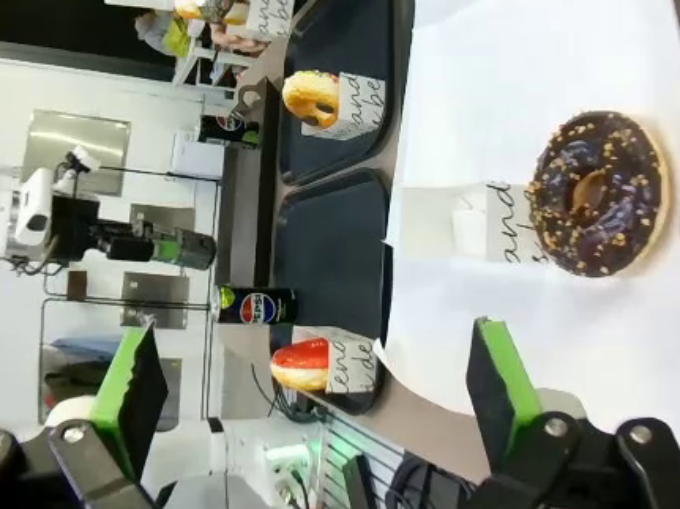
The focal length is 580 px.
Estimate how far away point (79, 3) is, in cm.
358.9
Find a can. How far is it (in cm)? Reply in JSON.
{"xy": [242, 306], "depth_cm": 73.6}
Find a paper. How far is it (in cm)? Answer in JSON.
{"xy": [546, 22], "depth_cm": 35.2}
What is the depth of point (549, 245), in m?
0.29
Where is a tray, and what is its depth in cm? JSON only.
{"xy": [333, 256], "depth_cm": 66.9}
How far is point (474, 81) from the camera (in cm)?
42.6
